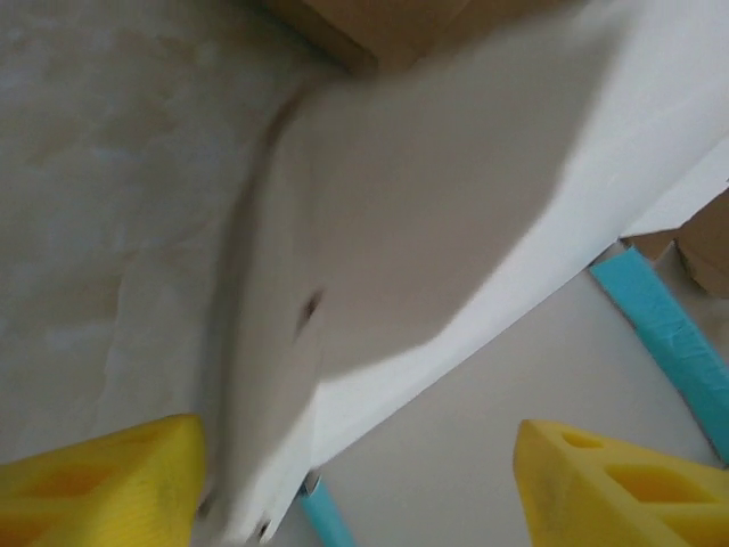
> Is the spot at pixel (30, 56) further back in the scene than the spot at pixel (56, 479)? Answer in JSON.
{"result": true}
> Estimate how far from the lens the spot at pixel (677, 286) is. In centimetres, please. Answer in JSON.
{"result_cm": 26.8}
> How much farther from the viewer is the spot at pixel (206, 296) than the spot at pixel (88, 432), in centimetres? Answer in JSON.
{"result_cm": 2.9}
